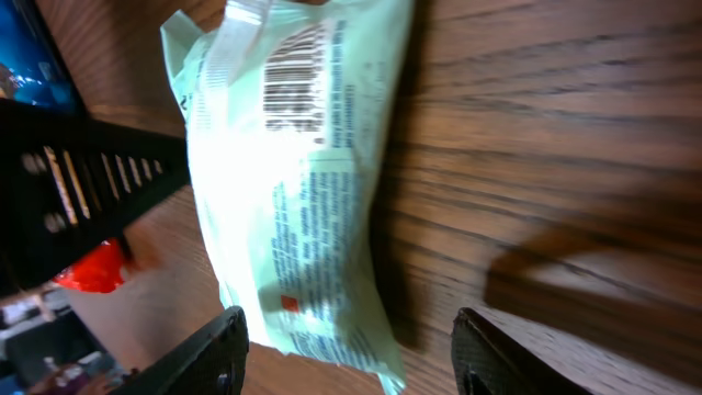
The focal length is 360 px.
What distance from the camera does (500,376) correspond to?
6.6 centimetres

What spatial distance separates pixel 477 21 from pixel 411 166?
0.040 metres

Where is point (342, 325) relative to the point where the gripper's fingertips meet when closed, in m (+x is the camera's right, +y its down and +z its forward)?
(-0.001, 0.002, 0.007)

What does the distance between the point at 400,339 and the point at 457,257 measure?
45 mm

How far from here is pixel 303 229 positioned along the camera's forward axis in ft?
0.308

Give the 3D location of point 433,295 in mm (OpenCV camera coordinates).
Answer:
(27, 32, 113)

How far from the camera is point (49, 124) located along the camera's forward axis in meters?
0.123

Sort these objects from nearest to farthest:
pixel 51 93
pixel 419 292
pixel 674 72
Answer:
pixel 674 72, pixel 419 292, pixel 51 93

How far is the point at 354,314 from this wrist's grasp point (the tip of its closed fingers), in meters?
0.008

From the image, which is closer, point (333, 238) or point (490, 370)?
point (490, 370)

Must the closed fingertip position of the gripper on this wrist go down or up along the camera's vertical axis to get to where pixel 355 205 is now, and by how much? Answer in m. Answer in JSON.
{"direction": "up", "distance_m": 0.032}

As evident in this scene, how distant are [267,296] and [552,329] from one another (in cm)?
7.8

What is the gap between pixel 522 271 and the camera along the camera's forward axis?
0.300ft

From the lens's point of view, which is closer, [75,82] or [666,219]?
[666,219]

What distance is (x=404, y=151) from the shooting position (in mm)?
102

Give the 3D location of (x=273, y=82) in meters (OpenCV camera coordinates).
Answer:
(-0.018, -0.028, 0.086)

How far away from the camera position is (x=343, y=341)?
4.08 inches

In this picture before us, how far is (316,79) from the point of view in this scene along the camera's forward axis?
8.2 centimetres

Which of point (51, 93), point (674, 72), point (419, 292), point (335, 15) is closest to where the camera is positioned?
point (674, 72)

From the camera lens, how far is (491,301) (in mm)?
100

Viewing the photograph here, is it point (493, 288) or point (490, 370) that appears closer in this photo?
point (490, 370)

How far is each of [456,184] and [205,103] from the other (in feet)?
0.237

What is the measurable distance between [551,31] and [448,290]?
7.3cm

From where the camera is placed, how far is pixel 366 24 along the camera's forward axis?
0.259 ft

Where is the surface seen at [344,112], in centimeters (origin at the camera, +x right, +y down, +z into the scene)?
(-0.1, -1.9, 8.3)

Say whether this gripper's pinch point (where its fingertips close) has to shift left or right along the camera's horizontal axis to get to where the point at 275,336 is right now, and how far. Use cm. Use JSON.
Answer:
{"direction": "left", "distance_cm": 2.2}

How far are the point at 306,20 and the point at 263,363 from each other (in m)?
0.196
